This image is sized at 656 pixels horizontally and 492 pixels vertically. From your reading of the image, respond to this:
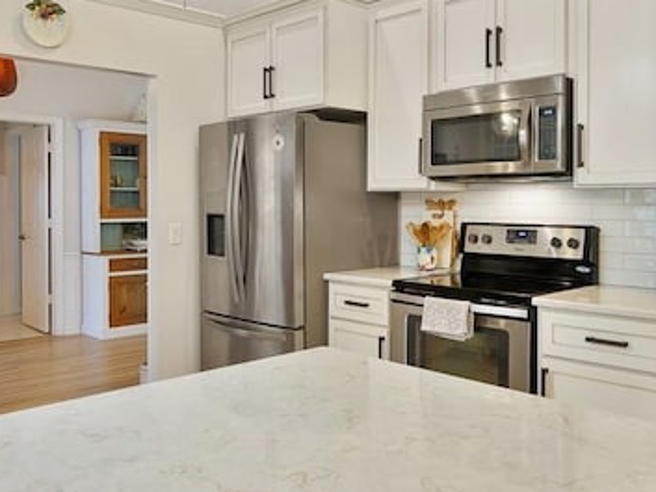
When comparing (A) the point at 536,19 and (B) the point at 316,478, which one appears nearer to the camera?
(B) the point at 316,478

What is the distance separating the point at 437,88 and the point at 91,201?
14.4 ft

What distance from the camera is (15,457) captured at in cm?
99

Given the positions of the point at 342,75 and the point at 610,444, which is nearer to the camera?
the point at 610,444

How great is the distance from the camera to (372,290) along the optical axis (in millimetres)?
3138

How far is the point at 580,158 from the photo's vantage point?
2645 mm

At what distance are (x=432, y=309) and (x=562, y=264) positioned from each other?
0.68m

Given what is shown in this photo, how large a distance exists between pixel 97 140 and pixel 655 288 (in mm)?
5227

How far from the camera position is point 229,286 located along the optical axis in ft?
12.0

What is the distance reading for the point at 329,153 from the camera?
3366 millimetres

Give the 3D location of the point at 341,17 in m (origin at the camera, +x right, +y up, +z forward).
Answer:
(0.07, 1.19, 3.36)

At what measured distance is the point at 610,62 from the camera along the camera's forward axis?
2517mm

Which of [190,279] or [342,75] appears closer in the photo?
[342,75]

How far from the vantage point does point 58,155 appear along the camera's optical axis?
6.45 meters

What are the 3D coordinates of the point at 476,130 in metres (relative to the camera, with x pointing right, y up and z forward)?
(0.67, 0.52, 2.94)

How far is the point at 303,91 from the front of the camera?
3.46 meters

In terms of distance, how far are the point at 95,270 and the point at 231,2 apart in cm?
287

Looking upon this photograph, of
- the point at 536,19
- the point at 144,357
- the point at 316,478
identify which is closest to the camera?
the point at 316,478

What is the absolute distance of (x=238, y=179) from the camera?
3.53 m

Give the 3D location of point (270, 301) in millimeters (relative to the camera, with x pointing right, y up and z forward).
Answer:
(-295, -281, 3423)

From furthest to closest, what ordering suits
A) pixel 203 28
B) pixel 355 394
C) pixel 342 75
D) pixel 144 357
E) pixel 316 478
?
pixel 144 357
pixel 203 28
pixel 342 75
pixel 355 394
pixel 316 478

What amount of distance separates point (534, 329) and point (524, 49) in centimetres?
119

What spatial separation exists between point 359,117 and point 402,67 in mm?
412
